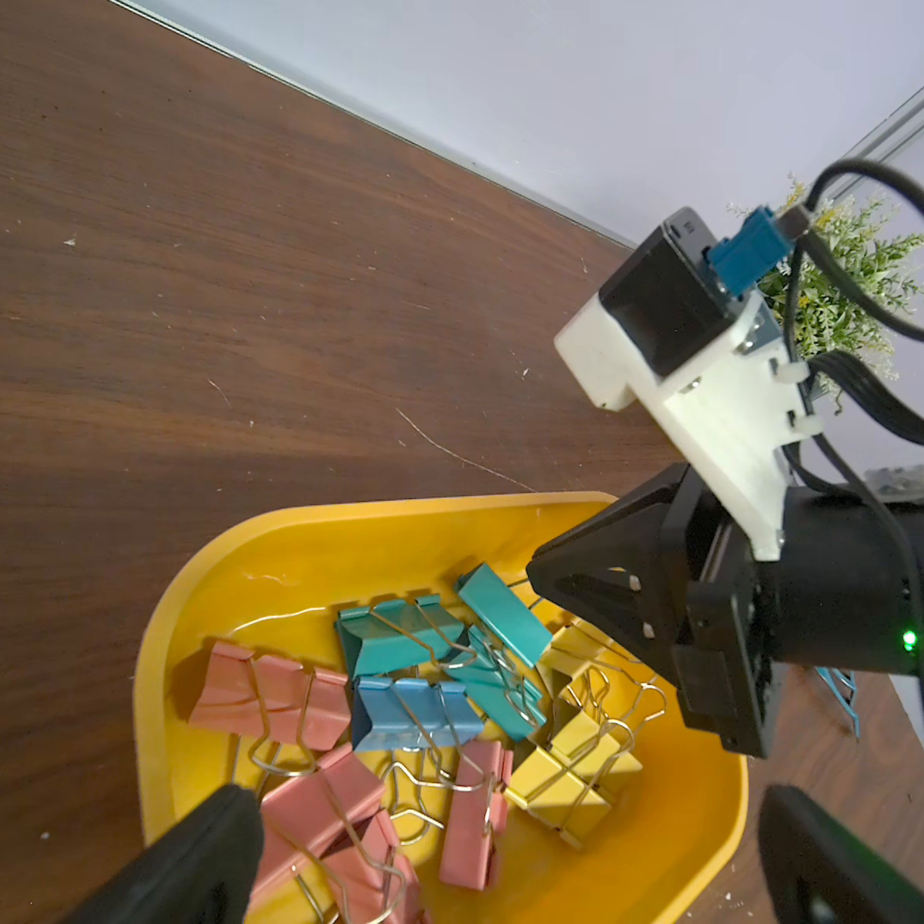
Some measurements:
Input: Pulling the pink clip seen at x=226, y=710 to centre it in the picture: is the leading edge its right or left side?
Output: right
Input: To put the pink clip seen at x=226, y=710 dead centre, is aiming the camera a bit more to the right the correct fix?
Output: no
